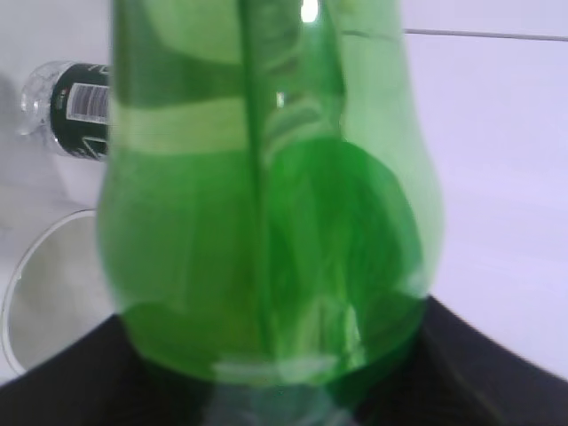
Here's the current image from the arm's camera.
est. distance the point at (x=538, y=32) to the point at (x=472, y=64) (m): 0.058
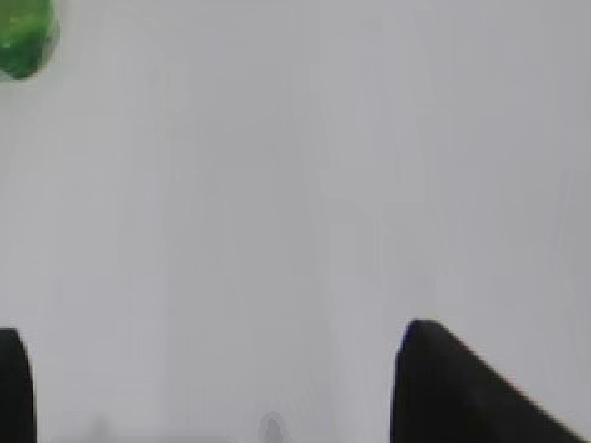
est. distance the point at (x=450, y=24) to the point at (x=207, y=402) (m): 0.203
